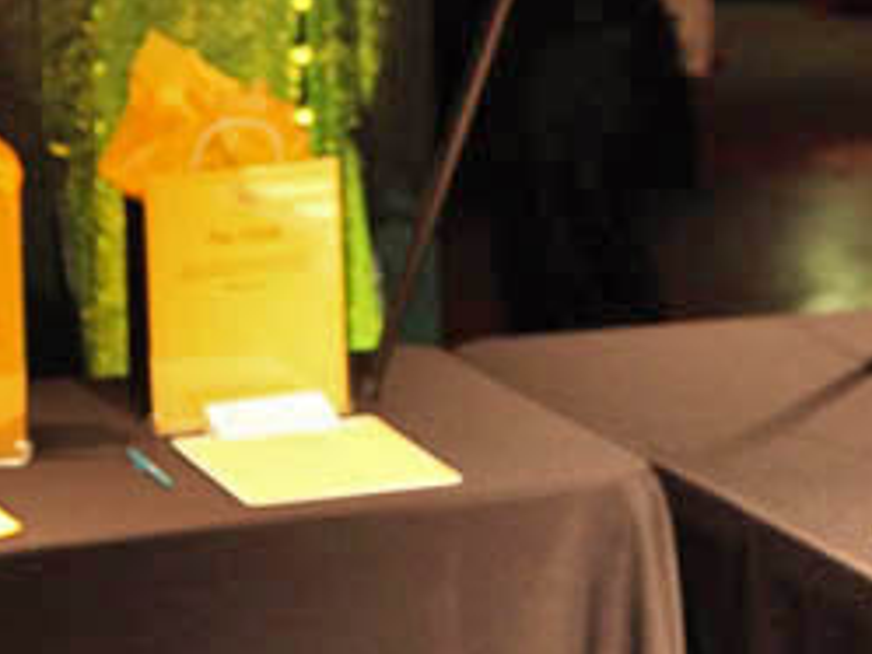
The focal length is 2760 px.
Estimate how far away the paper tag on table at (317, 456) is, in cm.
260.7
